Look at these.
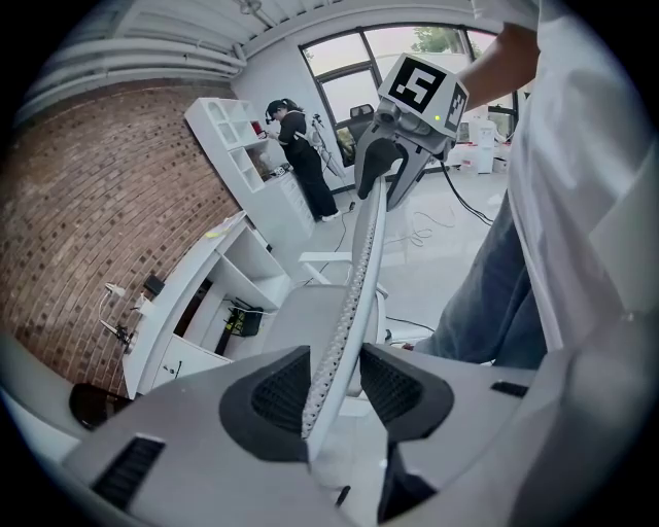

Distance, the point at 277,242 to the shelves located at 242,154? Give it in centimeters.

114 cm

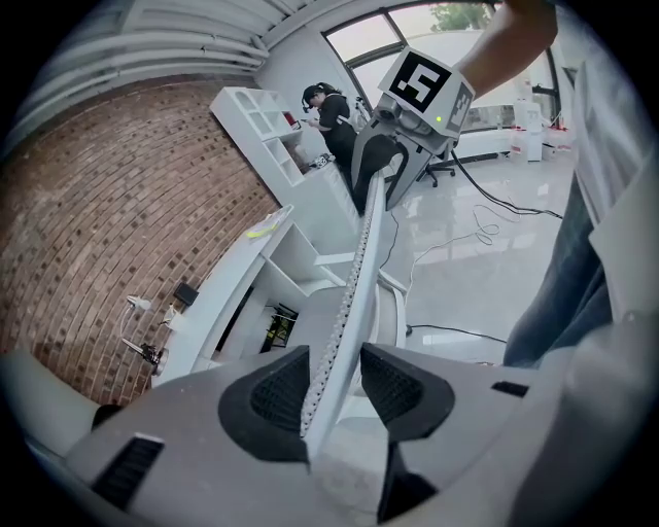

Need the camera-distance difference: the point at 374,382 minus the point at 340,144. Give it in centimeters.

-118 cm

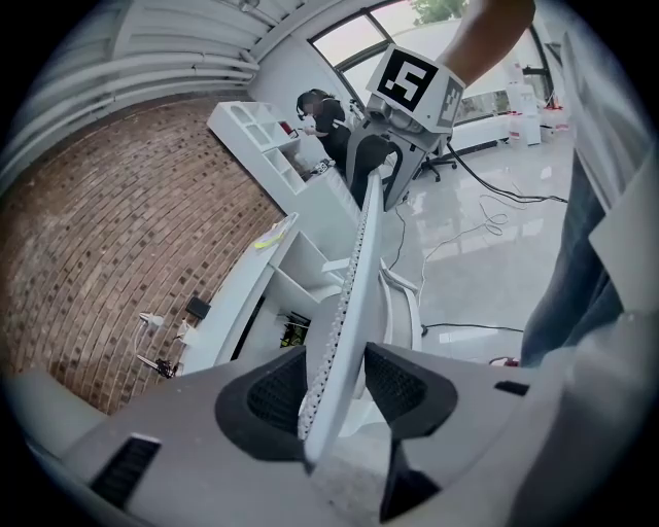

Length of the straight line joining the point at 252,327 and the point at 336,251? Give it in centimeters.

119 cm

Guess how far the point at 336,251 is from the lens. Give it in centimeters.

181 cm

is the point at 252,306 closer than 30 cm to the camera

no

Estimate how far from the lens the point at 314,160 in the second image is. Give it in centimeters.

142 cm

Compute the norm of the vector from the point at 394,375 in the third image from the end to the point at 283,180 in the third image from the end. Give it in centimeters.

175 cm

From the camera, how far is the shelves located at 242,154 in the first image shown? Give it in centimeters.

136 cm

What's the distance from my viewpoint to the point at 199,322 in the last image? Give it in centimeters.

76 cm

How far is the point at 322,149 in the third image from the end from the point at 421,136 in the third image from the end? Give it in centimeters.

179 cm

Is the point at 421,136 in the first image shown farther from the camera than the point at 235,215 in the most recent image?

no

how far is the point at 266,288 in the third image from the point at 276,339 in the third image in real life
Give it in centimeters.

44 cm

